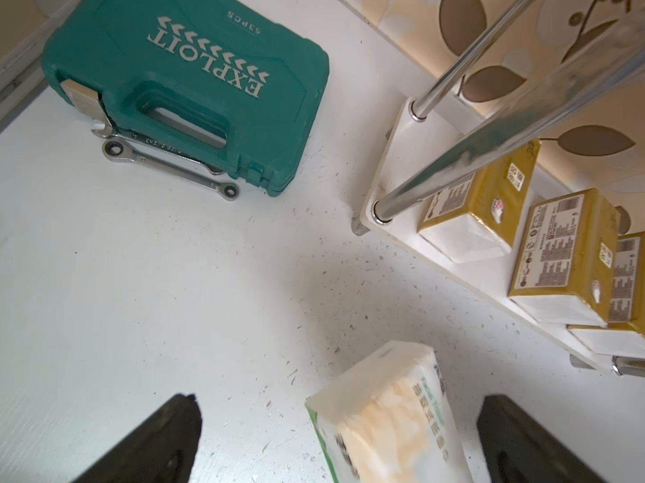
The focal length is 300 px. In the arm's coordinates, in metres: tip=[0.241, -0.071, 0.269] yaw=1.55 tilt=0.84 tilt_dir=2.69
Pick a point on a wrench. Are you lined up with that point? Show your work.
Wrench: pixel (118, 150)
Where the gripper would land, going straight down: (239, 354)
Gap right in the image ≈ -0.140 m
Gap up in the image ≈ 0.198 m
Image right, in the arm's axes = (cos(yaw), sin(yaw)) = (cos(1.55), sin(1.55)) = (0.021, 1.000)
Image up, in the arm's axes = (-sin(yaw), cos(yaw)) = (-1.000, 0.021)
Move = gap right × image right + gap up × image up = -0.140 × (0.021, 1.000) + 0.198 × (-1.000, 0.021) = (-0.201, -0.136) m
Goal = tip + move = (0.241, -0.071) + (-0.201, -0.136) = (0.040, -0.207) m
Distance to move = √((-0.201)² + (-0.136)²) = 0.243 m
Lined up (within 0.02 m)? 0.243 ≥ 0.02, so no
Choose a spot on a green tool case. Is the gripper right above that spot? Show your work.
Green tool case: pixel (159, 43)
Where the gripper would land, going straight down: (239, 354)
Gap right in the image ≈ -0.108 m
Gap up in the image ≈ 0.289 m
Image right, in the arm's axes = (cos(yaw), sin(yaw)) = (cos(1.55), sin(1.55)) = (0.021, 1.000)
Image up, in the arm's axes = (-sin(yaw), cos(yaw)) = (-1.000, 0.021)
Move = gap right × image right + gap up × image up = -0.108 × (0.021, 1.000) + 0.289 × (-1.000, 0.021) = (-0.291, -0.102) m
Goal = tip + move = (0.241, -0.071) + (-0.291, -0.102) = (-0.050, -0.173) m
Distance to move = √((-0.291)² + (-0.102)²) = 0.308 m
Lined up (within 0.02 m)? 0.308 ≥ 0.02, so no
